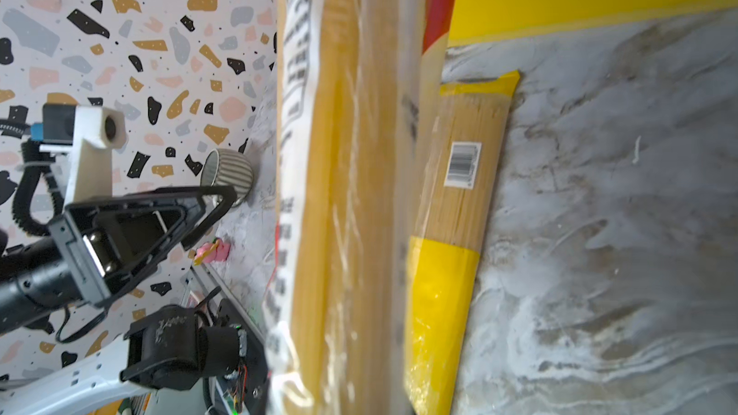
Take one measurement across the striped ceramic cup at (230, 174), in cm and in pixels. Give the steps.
Physical span: about 10.3 cm
Opposite edges: (206, 159), (250, 188)
Span in the image = sqrt((250 - 206)^2 + (188 - 159)^2) = 53 px
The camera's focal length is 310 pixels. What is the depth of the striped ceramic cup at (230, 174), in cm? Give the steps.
Depth = focal length * physical span / span in the image = 310 * 10.3 / 53 = 60.2 cm
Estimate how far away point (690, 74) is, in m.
0.195
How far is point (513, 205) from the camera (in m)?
0.251
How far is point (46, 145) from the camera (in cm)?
23.9
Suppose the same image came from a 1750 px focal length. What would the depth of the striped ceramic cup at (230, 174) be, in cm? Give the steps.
Depth = focal length * physical span / span in the image = 1750 * 10.3 / 53 = 340.1 cm
